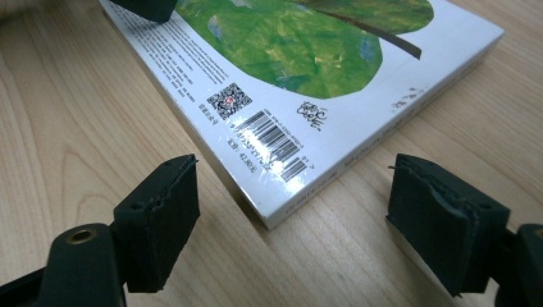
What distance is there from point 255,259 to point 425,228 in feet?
0.188

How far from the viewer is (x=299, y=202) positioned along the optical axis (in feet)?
0.336

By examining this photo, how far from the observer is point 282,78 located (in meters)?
0.117

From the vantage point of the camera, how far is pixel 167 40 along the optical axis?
5.50 inches

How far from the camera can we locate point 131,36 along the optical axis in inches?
5.72

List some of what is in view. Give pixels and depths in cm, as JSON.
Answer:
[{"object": "book", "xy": [307, 58], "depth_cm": 12.1}]

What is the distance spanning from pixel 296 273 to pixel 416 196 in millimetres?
48

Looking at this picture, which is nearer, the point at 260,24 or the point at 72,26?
the point at 260,24

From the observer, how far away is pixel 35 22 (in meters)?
0.181

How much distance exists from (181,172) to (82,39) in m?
0.148

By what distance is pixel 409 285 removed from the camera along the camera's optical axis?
0.092 m

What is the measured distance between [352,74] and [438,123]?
4.3 cm

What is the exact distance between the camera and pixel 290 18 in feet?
0.439

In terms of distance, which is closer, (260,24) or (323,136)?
(323,136)

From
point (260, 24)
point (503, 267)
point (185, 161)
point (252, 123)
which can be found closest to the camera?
point (503, 267)

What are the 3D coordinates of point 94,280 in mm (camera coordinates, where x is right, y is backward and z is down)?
(-31, -48, 22)

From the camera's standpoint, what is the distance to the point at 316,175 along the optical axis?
9.6cm

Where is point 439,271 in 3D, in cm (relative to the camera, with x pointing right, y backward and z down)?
(4.4, -7.2, 3.1)
